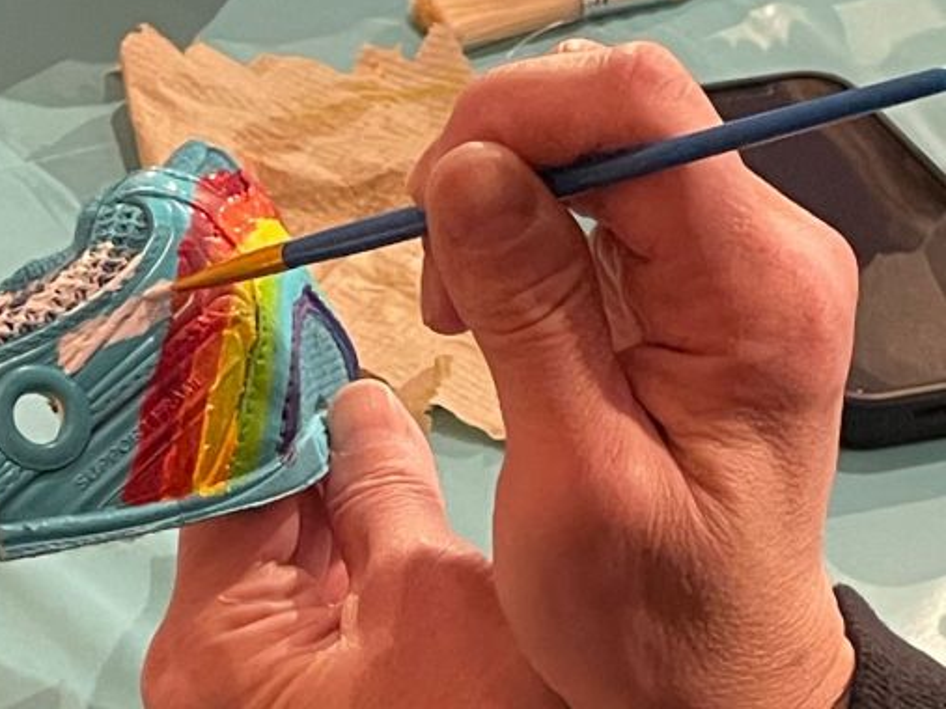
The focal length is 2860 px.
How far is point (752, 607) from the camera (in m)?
0.478
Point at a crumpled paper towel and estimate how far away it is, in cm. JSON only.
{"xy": [331, 180], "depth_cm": 75.0}
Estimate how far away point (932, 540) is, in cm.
67.2
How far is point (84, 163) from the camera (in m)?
0.780
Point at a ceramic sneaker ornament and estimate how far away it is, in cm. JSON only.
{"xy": [142, 366], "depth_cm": 53.9}
